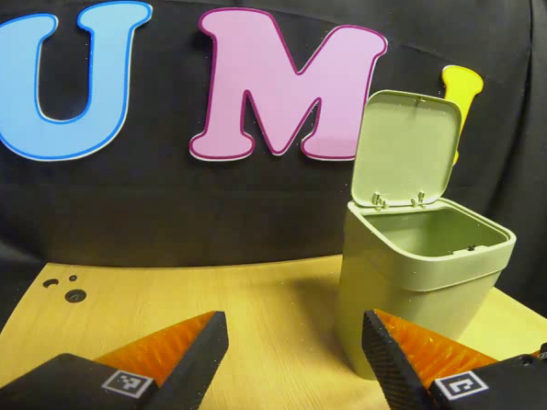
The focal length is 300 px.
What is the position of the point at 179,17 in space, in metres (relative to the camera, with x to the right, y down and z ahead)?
(-0.158, -0.335, 0.366)

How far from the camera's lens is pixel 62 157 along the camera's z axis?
0.426 metres

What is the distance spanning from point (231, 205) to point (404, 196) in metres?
0.325

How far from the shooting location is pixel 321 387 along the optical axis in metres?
0.370

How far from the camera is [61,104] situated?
373 mm

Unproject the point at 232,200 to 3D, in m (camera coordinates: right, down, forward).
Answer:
(-0.082, -0.009, 0.575)

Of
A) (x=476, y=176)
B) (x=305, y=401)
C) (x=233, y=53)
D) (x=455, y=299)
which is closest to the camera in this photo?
(x=455, y=299)

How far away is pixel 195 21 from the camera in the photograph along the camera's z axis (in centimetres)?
37.6

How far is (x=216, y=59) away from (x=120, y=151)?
0.243 m

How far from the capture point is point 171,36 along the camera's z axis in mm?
380

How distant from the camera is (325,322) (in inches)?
20.63

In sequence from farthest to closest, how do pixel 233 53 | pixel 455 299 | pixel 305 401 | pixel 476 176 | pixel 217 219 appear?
pixel 476 176 > pixel 217 219 > pixel 233 53 > pixel 305 401 > pixel 455 299

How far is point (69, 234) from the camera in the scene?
1.789 ft

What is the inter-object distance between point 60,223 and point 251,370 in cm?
50.6

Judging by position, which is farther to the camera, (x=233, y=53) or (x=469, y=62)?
(x=469, y=62)

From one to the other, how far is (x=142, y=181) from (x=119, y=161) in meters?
0.061

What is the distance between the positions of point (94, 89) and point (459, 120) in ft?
1.981

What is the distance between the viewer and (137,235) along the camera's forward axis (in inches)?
22.94

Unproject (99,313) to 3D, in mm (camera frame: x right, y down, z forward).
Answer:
(-356, 257, 490)

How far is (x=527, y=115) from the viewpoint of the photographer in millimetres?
650

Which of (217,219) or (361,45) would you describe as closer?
(361,45)

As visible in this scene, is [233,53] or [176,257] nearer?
[233,53]

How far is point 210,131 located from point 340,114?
0.241 m
